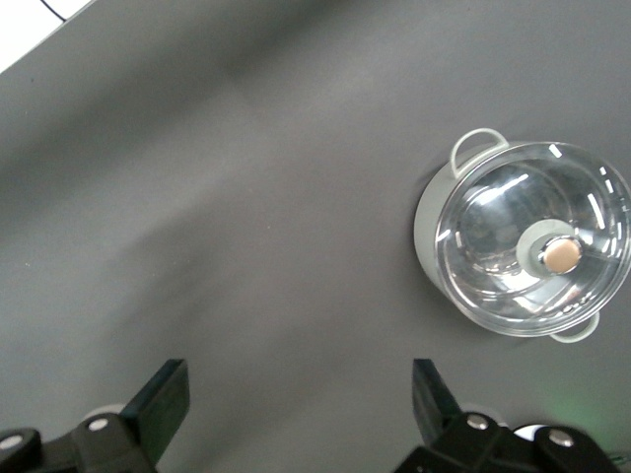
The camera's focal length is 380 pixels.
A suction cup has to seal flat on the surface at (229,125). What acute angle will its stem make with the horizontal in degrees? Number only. 90
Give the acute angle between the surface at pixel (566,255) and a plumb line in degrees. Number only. 76
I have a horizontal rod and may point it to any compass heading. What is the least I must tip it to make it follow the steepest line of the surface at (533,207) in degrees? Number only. 19
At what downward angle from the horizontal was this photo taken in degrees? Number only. 79
